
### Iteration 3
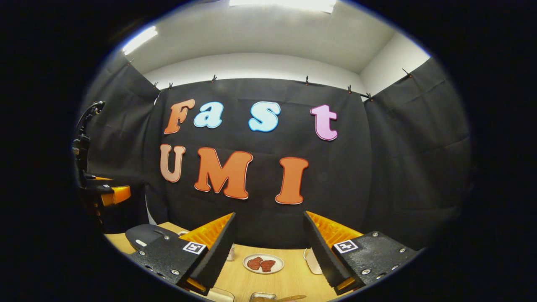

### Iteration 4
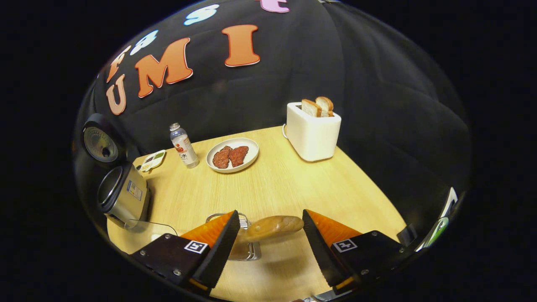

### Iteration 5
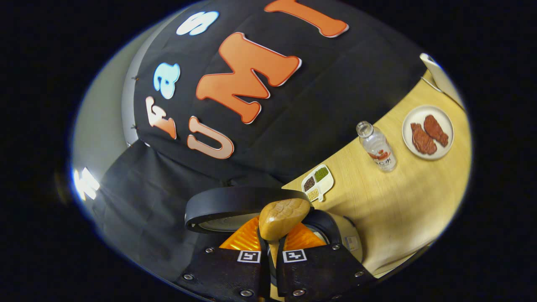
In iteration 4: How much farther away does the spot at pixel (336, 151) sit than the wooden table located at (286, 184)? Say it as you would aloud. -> ten centimetres
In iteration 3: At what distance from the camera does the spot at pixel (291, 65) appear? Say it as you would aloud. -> one hundred eighty-nine centimetres
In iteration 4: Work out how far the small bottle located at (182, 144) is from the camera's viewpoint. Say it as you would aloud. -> thirty-nine centimetres
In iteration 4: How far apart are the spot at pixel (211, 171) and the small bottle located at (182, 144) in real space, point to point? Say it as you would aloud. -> fifteen centimetres
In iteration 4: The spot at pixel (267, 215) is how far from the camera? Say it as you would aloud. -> twenty-seven centimetres
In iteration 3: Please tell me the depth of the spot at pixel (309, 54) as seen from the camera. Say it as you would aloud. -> one hundred ninety-three centimetres
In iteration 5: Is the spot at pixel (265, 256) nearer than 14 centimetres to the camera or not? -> yep
